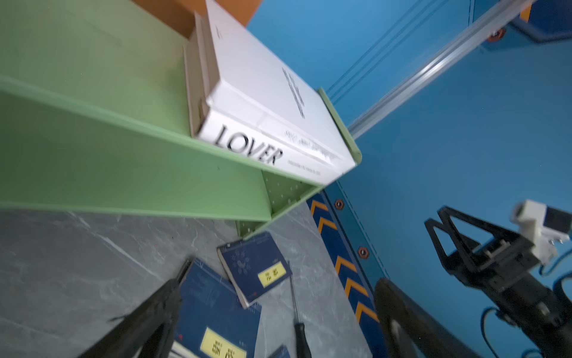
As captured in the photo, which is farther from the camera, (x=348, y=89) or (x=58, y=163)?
(x=348, y=89)

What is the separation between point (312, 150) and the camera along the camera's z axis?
280 mm

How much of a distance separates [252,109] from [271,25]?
12.23 inches

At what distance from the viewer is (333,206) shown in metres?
0.880

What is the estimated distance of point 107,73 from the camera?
0.175 m

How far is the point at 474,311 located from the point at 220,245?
73.0cm

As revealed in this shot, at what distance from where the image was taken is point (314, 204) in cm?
94.0

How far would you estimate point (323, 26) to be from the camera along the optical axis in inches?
17.72

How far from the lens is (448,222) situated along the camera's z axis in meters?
0.285

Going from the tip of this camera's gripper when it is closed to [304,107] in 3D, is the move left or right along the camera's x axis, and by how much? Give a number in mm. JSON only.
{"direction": "right", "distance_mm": 38}

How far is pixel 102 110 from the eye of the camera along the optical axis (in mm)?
155

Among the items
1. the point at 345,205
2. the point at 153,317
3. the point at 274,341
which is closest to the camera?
the point at 153,317

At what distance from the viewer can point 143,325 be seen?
0.068 meters

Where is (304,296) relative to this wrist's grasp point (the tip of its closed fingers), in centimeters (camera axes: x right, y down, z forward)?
(7.6, 28.1, 49.2)

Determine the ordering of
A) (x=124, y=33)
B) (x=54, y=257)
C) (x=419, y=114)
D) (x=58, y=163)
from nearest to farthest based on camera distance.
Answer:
(x=124, y=33), (x=58, y=163), (x=54, y=257), (x=419, y=114)

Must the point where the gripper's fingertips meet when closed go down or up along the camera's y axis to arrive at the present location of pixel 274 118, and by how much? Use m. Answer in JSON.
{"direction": "up", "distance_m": 0.108}

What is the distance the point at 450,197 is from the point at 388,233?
0.217 metres

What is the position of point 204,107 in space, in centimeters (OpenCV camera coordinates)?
(-7.1, -6.1, 19.1)

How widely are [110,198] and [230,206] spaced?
0.187 m

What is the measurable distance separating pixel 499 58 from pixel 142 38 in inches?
35.57

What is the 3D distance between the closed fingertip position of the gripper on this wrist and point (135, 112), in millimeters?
178

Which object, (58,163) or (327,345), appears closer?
(58,163)

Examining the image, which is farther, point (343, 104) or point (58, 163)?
point (343, 104)

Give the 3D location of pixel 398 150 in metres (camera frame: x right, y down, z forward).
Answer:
(0.443, -0.086, 0.737)

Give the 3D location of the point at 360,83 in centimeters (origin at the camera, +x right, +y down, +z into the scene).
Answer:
(26.4, -28.0, 64.7)

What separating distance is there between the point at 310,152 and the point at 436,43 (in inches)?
25.97

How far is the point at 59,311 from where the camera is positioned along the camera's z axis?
0.266 m
